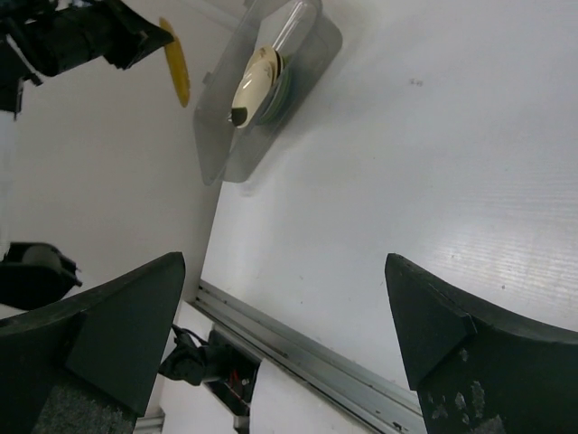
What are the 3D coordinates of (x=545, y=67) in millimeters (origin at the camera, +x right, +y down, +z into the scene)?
(251, -148, 353)

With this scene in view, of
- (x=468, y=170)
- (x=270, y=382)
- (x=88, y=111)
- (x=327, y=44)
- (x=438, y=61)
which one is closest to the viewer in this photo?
(x=468, y=170)

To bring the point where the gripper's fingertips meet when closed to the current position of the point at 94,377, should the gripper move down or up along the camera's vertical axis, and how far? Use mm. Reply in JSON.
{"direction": "down", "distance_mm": 20}

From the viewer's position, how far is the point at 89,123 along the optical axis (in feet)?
2.585

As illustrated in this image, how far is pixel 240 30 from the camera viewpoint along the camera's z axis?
846mm

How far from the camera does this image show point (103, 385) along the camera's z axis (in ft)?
0.290

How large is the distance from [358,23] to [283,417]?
65.4 centimetres

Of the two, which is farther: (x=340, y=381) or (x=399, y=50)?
(x=399, y=50)

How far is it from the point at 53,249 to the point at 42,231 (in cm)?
31.9

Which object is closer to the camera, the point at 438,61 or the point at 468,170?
the point at 468,170

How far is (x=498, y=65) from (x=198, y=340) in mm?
709

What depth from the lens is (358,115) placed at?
55.8 cm

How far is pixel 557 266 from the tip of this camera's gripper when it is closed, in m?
0.286

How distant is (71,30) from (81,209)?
0.476m

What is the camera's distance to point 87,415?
8.2cm

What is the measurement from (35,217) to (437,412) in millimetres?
876

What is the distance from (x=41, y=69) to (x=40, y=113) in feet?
1.343

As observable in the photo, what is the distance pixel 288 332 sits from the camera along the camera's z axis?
58.0cm

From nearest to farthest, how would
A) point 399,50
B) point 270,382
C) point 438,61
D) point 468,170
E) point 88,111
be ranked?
1. point 468,170
2. point 438,61
3. point 399,50
4. point 270,382
5. point 88,111

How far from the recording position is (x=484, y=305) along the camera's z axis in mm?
89

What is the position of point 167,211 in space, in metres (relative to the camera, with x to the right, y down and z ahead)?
(-0.328, -0.008, 0.896)

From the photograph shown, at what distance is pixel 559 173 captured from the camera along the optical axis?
324 mm

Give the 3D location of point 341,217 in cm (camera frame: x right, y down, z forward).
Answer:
(6.8, 0.5, 53.9)

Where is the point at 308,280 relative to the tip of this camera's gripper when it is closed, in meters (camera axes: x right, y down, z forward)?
(0.024, 0.087, 0.419)

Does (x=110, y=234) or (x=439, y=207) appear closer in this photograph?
(x=439, y=207)

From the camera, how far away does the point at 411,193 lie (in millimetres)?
448

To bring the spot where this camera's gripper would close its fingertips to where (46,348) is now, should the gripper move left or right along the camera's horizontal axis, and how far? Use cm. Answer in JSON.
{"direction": "left", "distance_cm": 4.3}
